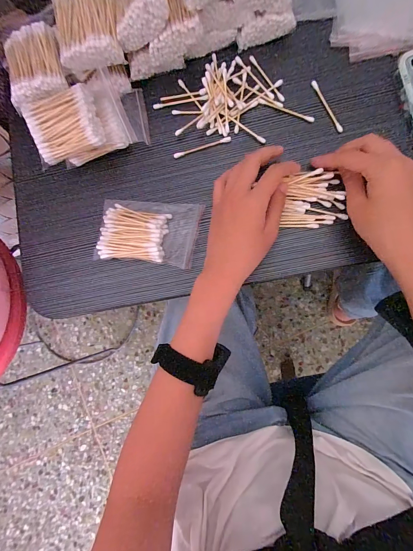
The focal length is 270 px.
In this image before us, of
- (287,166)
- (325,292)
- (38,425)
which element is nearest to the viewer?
(287,166)

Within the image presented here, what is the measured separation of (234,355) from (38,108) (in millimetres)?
385

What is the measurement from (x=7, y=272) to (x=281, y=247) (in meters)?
0.398

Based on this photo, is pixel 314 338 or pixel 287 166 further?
pixel 314 338

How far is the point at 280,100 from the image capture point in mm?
312

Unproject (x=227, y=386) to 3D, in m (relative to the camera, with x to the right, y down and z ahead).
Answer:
(0.029, 0.154, 0.375)

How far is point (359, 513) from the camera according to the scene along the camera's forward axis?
27.6 cm

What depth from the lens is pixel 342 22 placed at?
0.306m

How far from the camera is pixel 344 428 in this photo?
1.161 feet

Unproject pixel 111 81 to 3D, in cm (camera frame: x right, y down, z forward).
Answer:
(-11.0, -22.6, 31.5)

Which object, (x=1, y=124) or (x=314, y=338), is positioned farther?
(x=314, y=338)

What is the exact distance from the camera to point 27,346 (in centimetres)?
86.2

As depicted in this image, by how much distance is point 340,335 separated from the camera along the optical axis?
746mm

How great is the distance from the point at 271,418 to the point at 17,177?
0.459 metres

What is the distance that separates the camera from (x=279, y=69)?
32.3 cm

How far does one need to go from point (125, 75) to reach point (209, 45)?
10.7cm

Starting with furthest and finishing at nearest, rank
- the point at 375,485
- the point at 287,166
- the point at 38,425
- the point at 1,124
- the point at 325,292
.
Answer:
1. the point at 38,425
2. the point at 325,292
3. the point at 1,124
4. the point at 375,485
5. the point at 287,166

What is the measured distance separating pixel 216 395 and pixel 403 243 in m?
0.286

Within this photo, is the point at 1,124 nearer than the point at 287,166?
No

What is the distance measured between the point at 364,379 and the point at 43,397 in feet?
2.930

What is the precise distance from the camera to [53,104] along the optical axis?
0.290 meters

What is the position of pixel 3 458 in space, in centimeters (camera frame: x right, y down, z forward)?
(-62.9, 56.4, 83.6)

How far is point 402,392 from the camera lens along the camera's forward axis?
0.318 m
